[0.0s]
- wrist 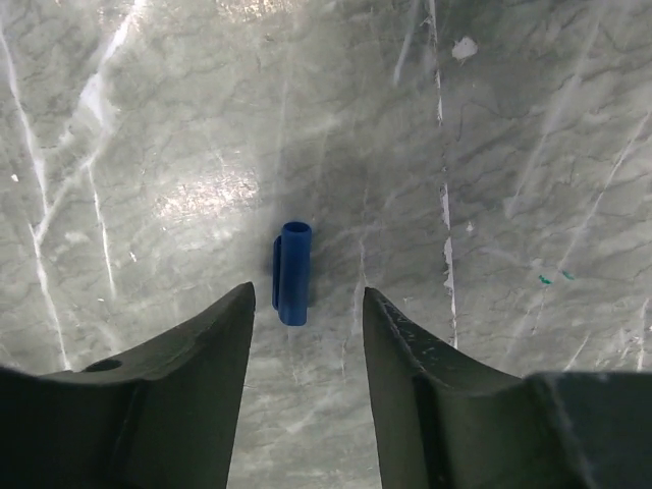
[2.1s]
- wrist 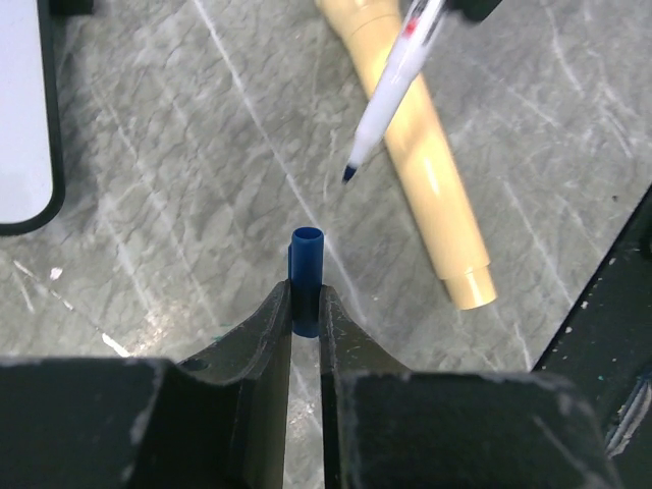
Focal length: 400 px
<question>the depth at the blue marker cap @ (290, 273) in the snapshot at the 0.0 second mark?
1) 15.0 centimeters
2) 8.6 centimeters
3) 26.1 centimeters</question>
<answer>1)</answer>
